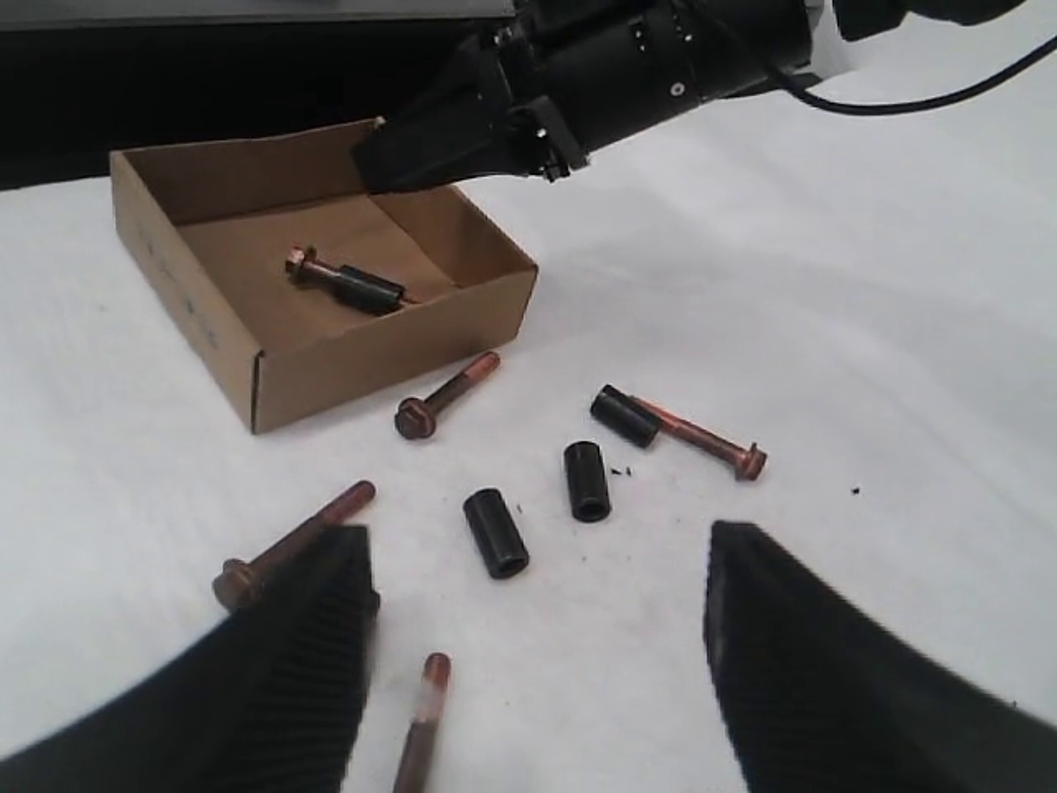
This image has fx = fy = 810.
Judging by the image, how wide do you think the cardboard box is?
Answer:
6.2 inches
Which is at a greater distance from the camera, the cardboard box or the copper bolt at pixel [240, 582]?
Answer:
the cardboard box
